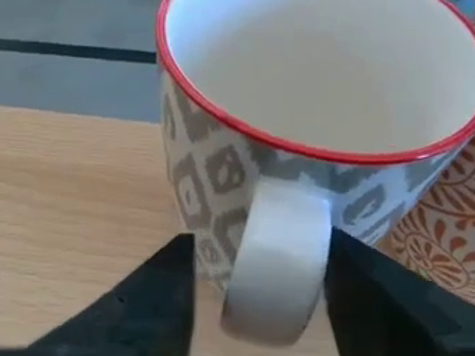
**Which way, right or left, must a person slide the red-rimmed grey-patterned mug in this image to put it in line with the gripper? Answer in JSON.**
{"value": "left"}

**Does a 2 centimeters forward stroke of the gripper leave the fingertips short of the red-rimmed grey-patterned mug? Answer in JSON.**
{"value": true}

